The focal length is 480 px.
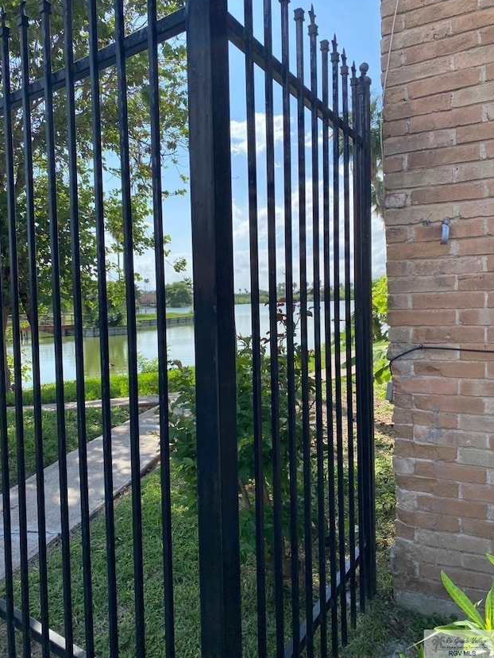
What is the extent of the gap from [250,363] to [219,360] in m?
0.99

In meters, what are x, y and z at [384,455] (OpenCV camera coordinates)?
(1.16, 1.08, 4.08)

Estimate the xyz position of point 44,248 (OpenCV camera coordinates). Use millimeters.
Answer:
(-2701, -1072, 6437)

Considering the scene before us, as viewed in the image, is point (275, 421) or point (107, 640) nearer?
point (275, 421)

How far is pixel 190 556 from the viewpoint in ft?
8.71

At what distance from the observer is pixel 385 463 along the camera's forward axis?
393 centimetres

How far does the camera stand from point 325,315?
1.80m

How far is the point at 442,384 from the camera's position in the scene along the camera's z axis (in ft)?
6.61

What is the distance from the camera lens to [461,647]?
4.47ft

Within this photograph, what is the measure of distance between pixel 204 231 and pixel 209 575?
855 millimetres

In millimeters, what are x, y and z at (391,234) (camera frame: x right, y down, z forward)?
(624, -409, 2077)

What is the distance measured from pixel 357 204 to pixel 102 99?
15.4ft

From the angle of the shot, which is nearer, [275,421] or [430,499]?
[275,421]

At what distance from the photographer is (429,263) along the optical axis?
6.56 ft

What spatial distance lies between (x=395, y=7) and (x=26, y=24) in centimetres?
147

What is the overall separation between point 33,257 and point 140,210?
236 inches

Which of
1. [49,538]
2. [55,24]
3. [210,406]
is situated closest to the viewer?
[210,406]

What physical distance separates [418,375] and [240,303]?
3.29 ft

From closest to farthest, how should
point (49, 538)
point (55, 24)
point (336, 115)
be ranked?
point (336, 115)
point (49, 538)
point (55, 24)

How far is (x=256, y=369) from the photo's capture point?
4.42 feet

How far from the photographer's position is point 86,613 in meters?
1.37

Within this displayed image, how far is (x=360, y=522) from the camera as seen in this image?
2.19 meters

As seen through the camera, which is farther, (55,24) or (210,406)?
(55,24)
